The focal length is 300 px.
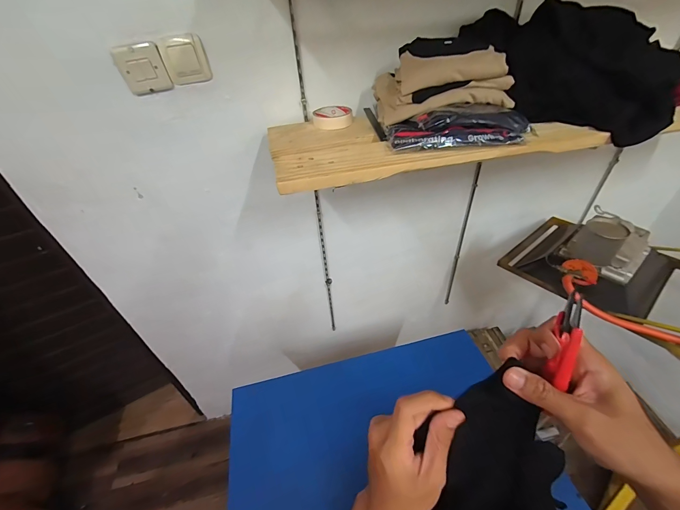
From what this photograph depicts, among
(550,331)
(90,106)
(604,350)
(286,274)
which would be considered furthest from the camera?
(604,350)

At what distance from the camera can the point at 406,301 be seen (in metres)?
1.307

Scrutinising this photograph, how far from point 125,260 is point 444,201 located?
99.2 centimetres

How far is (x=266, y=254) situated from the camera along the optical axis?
98.4cm

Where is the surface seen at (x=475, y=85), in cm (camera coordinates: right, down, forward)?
(24.5, -30.5, 54.7)

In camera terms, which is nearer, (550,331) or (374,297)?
(550,331)

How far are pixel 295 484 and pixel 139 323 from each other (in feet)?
2.361

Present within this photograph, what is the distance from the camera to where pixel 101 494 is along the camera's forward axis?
1.324 metres

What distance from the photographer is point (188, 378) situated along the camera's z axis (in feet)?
4.250

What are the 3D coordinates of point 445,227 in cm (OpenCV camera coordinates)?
(37.6, -9.6, 107.2)

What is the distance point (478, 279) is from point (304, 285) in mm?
781

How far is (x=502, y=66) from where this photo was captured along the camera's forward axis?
0.526 m

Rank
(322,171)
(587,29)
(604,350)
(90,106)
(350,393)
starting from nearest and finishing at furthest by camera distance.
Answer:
1. (322,171)
2. (587,29)
3. (90,106)
4. (350,393)
5. (604,350)

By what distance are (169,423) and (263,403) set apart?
1197 mm

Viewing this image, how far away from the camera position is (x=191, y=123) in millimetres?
673

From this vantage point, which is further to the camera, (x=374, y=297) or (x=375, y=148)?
(x=374, y=297)

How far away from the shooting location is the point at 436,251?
1.149 metres

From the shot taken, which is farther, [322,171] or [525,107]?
[525,107]

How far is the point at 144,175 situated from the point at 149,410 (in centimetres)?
152.0

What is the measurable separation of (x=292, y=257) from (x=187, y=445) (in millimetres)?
1183

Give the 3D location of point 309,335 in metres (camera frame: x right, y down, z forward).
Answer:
(-0.126, 0.334, 1.249)

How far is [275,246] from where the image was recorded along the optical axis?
3.168 ft

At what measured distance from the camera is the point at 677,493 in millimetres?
222
